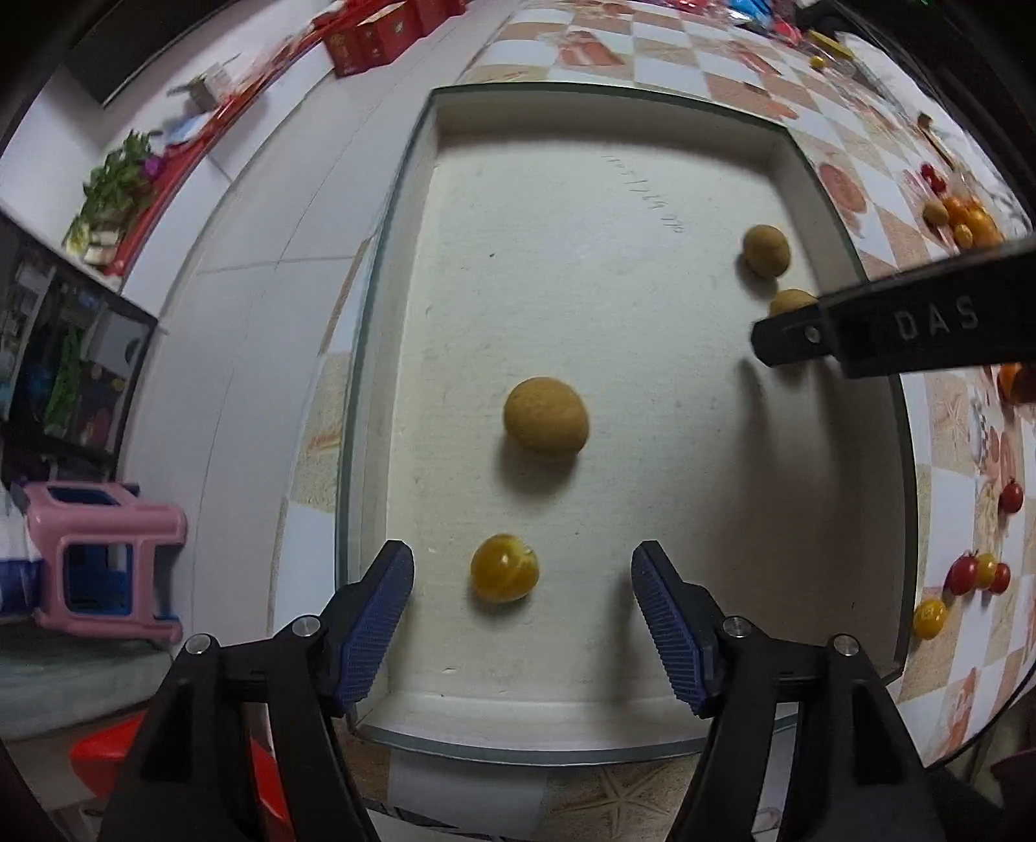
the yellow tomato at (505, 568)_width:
2.1 cm.
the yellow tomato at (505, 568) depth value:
11.8 cm.
